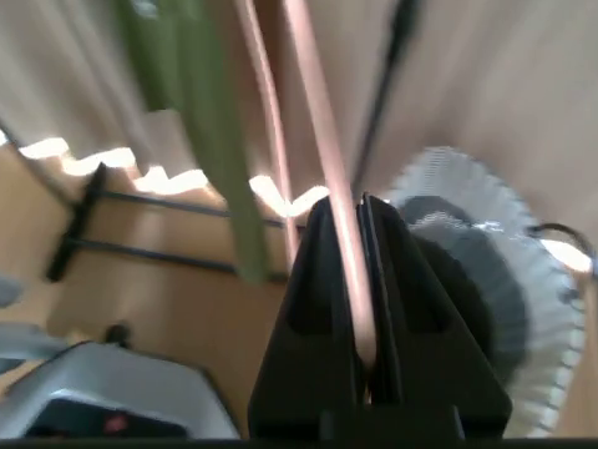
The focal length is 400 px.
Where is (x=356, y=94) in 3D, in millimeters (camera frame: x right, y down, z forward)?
(115, -259, 800)

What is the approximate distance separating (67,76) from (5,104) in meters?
0.215

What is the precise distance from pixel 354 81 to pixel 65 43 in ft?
1.960

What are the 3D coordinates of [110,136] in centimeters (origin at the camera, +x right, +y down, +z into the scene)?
(-51.2, -23.9, 112.6)

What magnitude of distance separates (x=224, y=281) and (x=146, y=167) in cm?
41.5

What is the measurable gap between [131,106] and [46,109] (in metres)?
0.212

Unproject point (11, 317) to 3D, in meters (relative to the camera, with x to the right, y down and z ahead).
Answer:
(-0.742, 0.240, 1.080)

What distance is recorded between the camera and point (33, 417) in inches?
28.85

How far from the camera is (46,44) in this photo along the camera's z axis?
85.2cm

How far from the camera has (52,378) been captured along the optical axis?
0.765 meters

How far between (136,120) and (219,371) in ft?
2.203

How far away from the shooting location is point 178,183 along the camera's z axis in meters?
1.214

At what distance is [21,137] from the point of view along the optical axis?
44.49 inches

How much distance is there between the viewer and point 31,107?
1.021 meters

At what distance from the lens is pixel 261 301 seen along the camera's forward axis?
1106mm

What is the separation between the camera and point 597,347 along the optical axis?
3.328ft

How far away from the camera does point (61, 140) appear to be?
1.146 m

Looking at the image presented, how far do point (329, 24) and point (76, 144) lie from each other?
0.824m
